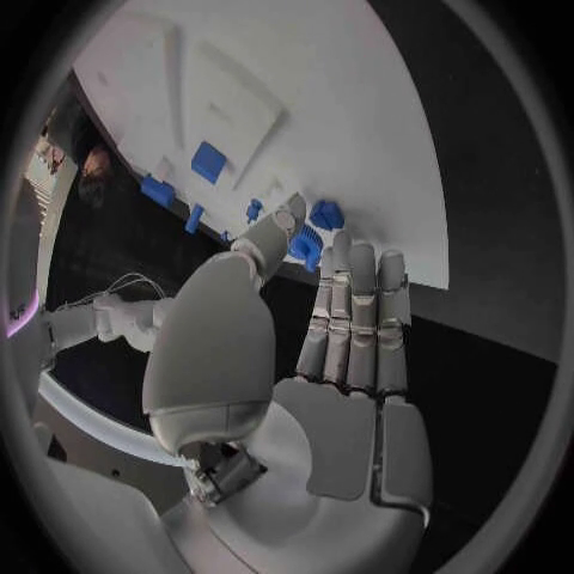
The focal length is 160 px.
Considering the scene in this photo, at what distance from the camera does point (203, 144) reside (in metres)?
0.089

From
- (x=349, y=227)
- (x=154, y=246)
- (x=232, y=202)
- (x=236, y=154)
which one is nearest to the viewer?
(x=236, y=154)

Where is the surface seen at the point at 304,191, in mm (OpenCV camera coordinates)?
(12, -58, 114)

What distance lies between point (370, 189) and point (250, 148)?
0.248 ft

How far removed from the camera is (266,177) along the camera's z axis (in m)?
0.118

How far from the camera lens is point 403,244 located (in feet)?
0.342

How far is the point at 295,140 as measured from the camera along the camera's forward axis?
3.03 inches

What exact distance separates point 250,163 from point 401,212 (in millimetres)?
110

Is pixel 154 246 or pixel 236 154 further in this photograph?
pixel 154 246

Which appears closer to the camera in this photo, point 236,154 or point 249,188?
point 236,154

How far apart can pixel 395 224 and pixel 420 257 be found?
0.121 ft

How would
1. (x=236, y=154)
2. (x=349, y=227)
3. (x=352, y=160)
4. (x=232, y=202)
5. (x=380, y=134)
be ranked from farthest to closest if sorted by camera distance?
1. (x=232, y=202)
2. (x=349, y=227)
3. (x=236, y=154)
4. (x=352, y=160)
5. (x=380, y=134)

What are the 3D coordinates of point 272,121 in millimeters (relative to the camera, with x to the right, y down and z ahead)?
(-8, -64, 62)

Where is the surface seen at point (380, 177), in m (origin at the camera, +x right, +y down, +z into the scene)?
(0.050, -0.048, 0.072)

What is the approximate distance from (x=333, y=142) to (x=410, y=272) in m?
0.119

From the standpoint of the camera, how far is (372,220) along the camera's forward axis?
4.09 inches

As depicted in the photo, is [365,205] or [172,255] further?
[172,255]

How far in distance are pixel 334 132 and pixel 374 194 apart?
39 millimetres

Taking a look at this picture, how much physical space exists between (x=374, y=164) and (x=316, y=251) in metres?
0.105

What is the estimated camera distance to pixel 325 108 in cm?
5.4

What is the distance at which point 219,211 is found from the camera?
21.7 cm

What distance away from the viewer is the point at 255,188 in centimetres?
13.9

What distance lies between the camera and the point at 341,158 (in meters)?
0.075
